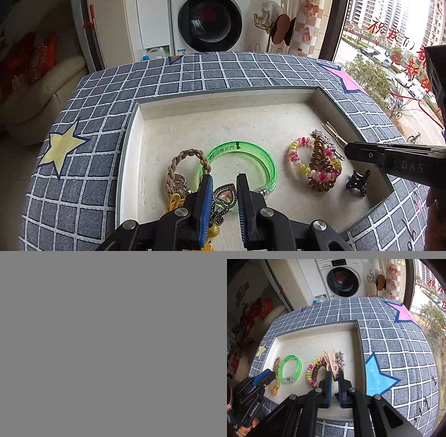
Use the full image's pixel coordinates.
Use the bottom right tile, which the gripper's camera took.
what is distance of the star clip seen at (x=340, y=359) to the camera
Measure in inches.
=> 6.7in.
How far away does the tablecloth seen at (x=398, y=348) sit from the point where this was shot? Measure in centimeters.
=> 15.9cm.
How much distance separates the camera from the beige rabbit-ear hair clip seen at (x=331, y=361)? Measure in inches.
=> 5.6in.
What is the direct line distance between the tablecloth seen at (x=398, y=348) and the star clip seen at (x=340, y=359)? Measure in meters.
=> 0.143m.
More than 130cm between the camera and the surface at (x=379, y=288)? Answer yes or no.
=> No.
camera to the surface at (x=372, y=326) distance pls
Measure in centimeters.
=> 21.3cm.
